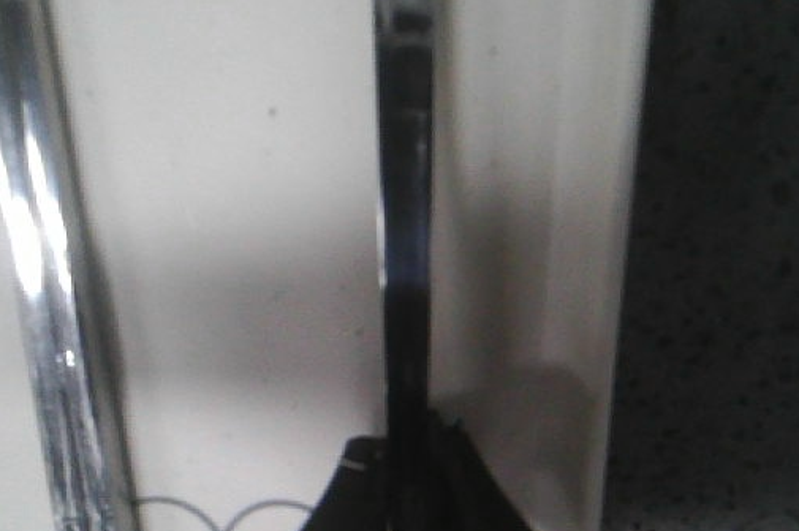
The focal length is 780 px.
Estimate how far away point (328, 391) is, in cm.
12.7
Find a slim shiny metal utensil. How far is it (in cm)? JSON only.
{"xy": [38, 190], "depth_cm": 12.0}
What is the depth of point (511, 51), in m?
0.11
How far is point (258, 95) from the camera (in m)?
0.11
